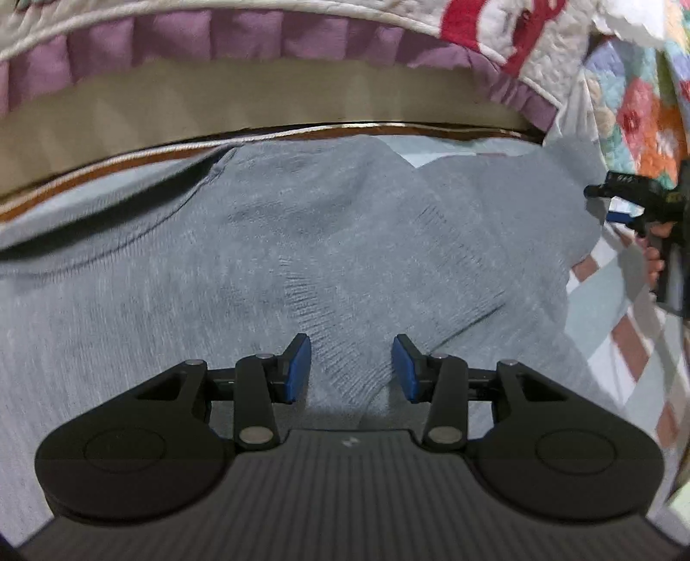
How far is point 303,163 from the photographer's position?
0.746 feet

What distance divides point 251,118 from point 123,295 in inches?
8.16

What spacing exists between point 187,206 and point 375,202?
0.13 metres

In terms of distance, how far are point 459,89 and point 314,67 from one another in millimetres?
189

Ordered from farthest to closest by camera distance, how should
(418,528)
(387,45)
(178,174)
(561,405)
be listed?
1. (387,45)
2. (178,174)
3. (561,405)
4. (418,528)

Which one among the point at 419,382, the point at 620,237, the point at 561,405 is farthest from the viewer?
the point at 620,237

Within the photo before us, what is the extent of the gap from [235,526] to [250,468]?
14 mm

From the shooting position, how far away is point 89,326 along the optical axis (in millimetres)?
128

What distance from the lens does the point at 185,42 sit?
0.17 meters

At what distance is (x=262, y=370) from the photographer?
3.65 inches

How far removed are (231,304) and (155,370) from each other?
0.05 meters

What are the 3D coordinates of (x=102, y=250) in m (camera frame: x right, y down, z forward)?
(-0.151, -0.011, 0.156)

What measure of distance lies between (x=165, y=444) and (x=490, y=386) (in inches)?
3.62

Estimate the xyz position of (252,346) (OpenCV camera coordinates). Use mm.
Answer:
(-46, 38, 148)

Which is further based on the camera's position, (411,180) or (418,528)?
(411,180)

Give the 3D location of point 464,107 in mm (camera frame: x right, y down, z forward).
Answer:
(153, -212, 371)

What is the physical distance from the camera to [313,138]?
297 mm

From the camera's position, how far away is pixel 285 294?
169mm

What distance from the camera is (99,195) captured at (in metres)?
0.20

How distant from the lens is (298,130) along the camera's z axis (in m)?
0.30

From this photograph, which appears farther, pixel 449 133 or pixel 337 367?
pixel 449 133

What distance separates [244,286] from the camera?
0.17 m

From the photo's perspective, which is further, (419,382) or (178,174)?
(178,174)
